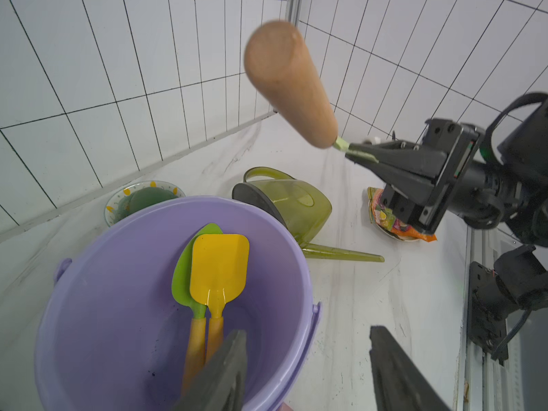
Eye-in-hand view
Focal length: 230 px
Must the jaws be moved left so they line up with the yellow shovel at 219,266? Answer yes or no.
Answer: Yes
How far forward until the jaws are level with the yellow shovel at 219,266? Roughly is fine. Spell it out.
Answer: Fourteen centimetres
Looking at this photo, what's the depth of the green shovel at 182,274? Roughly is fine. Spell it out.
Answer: Twenty-five centimetres
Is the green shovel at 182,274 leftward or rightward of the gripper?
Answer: Left
